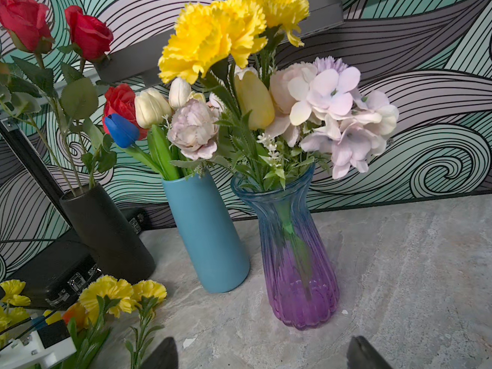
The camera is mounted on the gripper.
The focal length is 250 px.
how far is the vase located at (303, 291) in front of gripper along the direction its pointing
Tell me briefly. Around 18.9cm to go.
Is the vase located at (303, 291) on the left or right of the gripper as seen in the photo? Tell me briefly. Right.
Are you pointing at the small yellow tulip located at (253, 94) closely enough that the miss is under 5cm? No
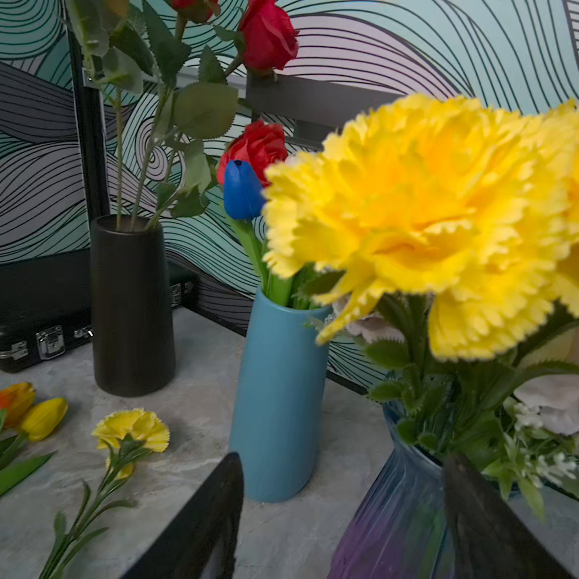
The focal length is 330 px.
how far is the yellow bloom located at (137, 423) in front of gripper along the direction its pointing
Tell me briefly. Around 18.6cm to go.
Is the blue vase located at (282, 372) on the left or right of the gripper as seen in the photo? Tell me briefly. Left.
